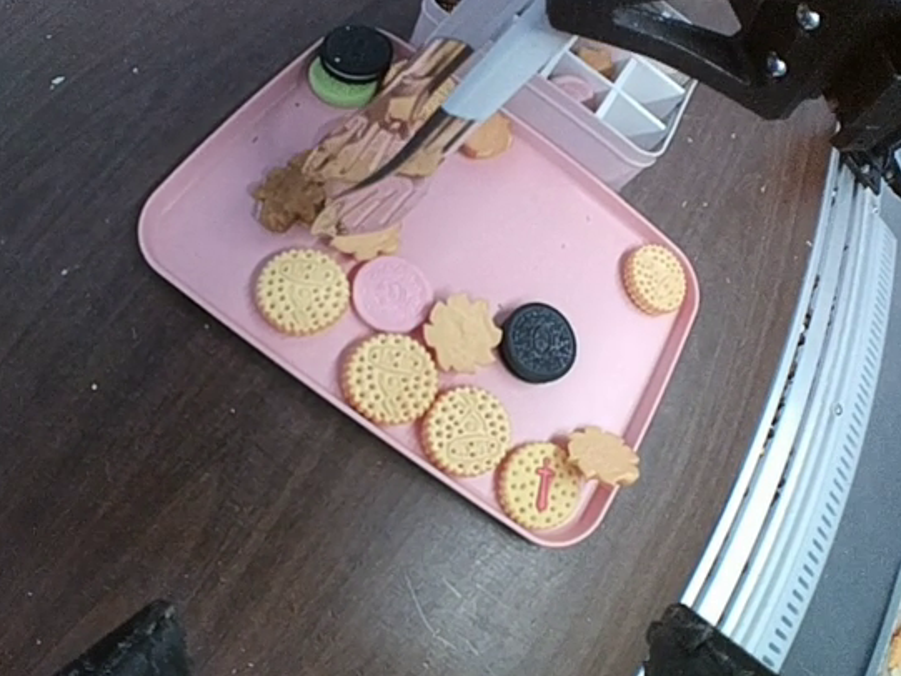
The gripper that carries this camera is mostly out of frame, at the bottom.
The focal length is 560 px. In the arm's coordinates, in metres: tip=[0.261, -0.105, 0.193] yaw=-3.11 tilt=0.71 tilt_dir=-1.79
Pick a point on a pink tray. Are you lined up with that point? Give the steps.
Pink tray: pixel (515, 228)
Where the gripper would land if it went straight down: (340, 551)
Offset right in the image ≈ 0.100 m
Offset up in the image ≈ 0.187 m
Image right, in the arm's axes = (cos(yaw), sin(yaw)) = (cos(-3.11), sin(-3.11)) = (-1.000, -0.032)
Image up, in the arm's axes = (-sin(yaw), cos(yaw)) = (0.032, -1.000)
Move = offset right * image right + offset up * image up = 0.100 * (-1.000, -0.032) + 0.187 * (0.032, -1.000) = (-0.094, -0.190) m
New position = tip + move = (0.261, -0.105) + (-0.094, -0.190) = (0.167, -0.295) m
Distance to move = sqrt((-0.094)^2 + (-0.190)^2) = 0.212 m
Lined up (within 0.02 m)? 0.212 >= 0.02, so no
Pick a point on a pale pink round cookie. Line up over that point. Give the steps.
Pale pink round cookie: pixel (392, 290)
Where the gripper would land if it went straight down: (340, 551)
Offset right in the image ≈ 0.024 m
Offset up in the image ≈ 0.137 m
Image right, in the arm's axes = (cos(yaw), sin(yaw)) = (cos(-3.11), sin(-3.11)) = (-1.000, -0.032)
Image up, in the arm's axes = (-sin(yaw), cos(yaw)) = (0.032, -1.000)
Move = offset right * image right + offset up * image up = 0.024 * (-1.000, -0.032) + 0.137 * (0.032, -1.000) = (-0.020, -0.138) m
New position = tip + move = (0.261, -0.105) + (-0.020, -0.138) = (0.241, -0.243) m
Distance to move = sqrt((-0.020)^2 + (-0.138)^2) = 0.139 m
Lined up before moving (within 0.02 m)? 0.139 >= 0.02, so no
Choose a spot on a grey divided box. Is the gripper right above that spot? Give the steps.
Grey divided box: pixel (615, 119)
Where the gripper would land if it went straight down: (340, 551)
Offset right in the image ≈ 0.166 m
Offset up in the image ≈ 0.264 m
Image right, in the arm's axes = (cos(yaw), sin(yaw)) = (cos(-3.11), sin(-3.11)) = (-1.000, -0.032)
Image up, in the arm's axes = (-sin(yaw), cos(yaw)) = (0.032, -1.000)
Move = offset right * image right + offset up * image up = 0.166 * (-1.000, -0.032) + 0.264 * (0.032, -1.000) = (-0.158, -0.269) m
New position = tip + move = (0.261, -0.105) + (-0.158, -0.269) = (0.103, -0.374) m
Distance to move = sqrt((-0.158)^2 + (-0.269)^2) = 0.312 m
Lined up (within 0.02 m)? 0.312 >= 0.02, so no
